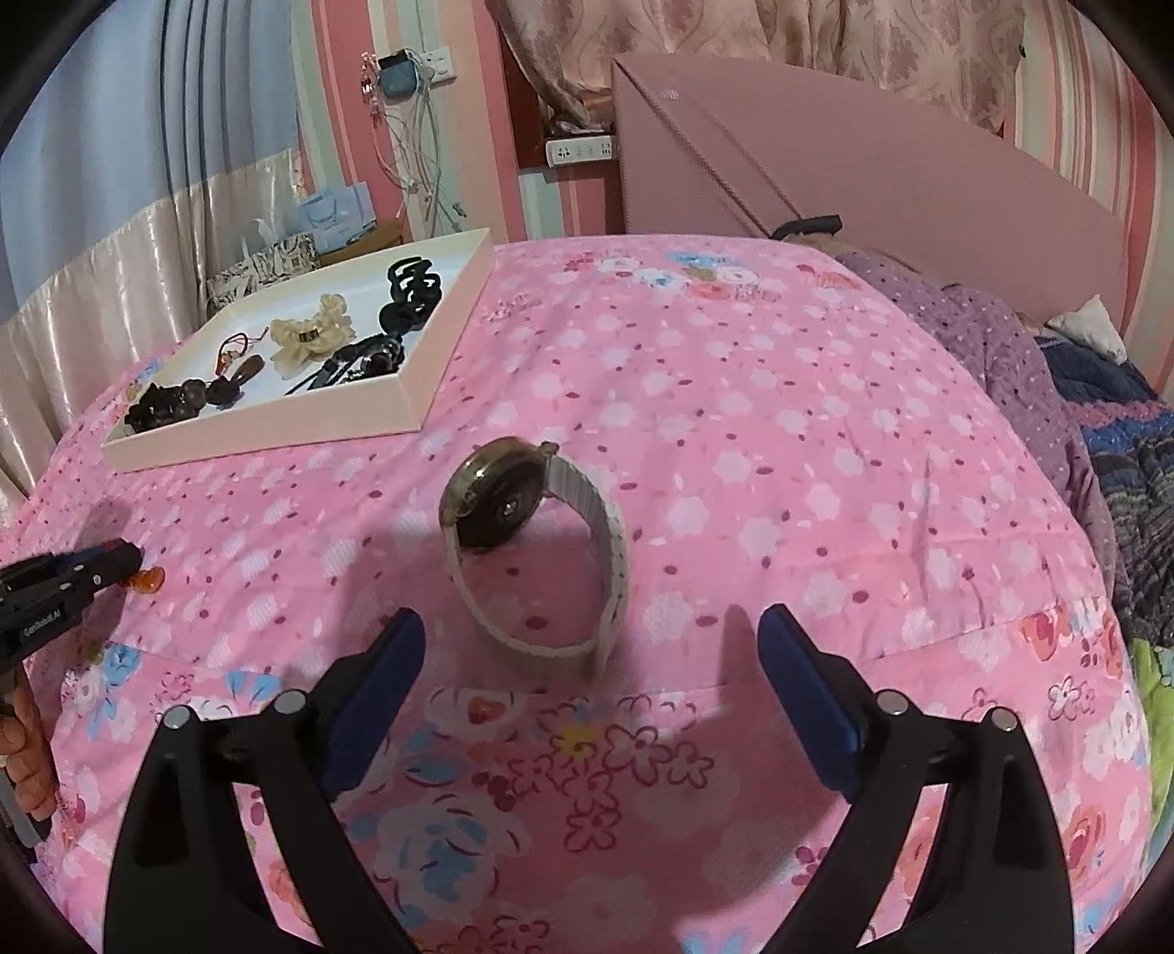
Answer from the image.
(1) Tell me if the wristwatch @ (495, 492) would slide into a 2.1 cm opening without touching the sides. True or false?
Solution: False.
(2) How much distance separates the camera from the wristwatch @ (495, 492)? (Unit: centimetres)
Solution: 14.0 cm.
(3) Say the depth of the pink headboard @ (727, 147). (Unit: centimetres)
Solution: 69.1 cm.
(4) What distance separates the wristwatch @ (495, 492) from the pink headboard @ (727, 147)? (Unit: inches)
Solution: 36.3 in.
